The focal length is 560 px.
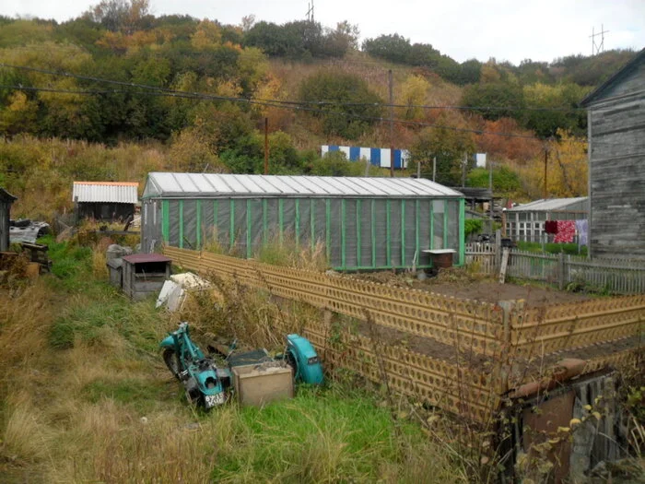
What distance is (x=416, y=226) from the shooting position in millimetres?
17938

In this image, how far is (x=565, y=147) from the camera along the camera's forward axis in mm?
43469

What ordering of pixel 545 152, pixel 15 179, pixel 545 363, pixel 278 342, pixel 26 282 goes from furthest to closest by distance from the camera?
pixel 545 152
pixel 15 179
pixel 26 282
pixel 278 342
pixel 545 363

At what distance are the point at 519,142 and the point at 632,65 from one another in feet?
143

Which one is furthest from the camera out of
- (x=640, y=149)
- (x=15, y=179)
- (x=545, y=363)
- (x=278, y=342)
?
(x=15, y=179)

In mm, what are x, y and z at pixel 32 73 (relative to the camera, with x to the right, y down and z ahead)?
(-20978, -12207, 40656)

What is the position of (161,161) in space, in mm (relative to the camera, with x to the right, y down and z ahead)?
(-10092, -5032, 35250)

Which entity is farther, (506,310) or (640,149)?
(640,149)

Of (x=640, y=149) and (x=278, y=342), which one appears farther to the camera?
(x=640, y=149)

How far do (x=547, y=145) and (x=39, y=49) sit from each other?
4464 cm

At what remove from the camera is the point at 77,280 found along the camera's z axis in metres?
13.1

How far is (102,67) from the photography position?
4269 cm

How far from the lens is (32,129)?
126 ft

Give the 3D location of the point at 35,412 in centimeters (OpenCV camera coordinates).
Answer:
(-248, 147, 485)

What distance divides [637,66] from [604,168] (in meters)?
2.86

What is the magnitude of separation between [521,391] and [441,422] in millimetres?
650

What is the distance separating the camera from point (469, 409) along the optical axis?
3.60m

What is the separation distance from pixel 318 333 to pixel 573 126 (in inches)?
2357

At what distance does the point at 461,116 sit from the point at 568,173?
72.6 ft

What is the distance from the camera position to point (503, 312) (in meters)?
3.53

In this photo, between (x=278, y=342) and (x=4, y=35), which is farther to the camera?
(x=4, y=35)

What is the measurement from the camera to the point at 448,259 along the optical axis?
1769cm

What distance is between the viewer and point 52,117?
37.8 metres
